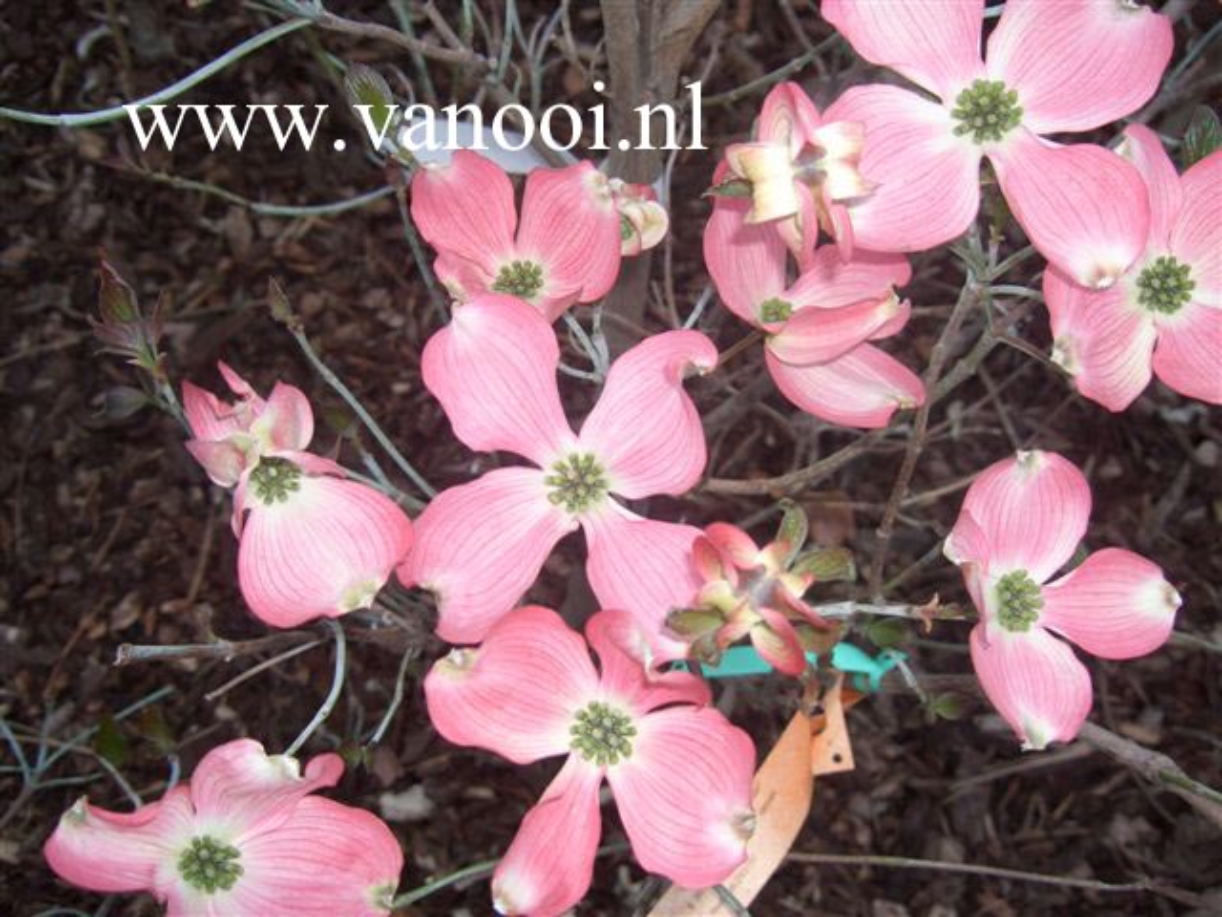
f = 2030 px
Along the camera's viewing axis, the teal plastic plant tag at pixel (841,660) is 0.63 m out.
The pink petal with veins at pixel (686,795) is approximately 0.05 m in width.
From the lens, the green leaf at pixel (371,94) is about 0.54 m away.
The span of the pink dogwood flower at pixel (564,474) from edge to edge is 0.08 m.
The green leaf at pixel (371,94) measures 0.01 m across.
